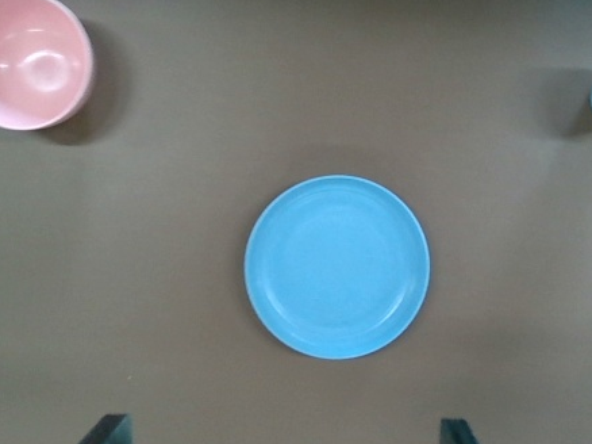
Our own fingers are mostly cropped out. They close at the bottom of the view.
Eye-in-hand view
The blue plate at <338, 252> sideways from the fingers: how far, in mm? Approximately 29 mm right.
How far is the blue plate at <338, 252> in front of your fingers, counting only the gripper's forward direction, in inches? About 16.5 in, forward only.
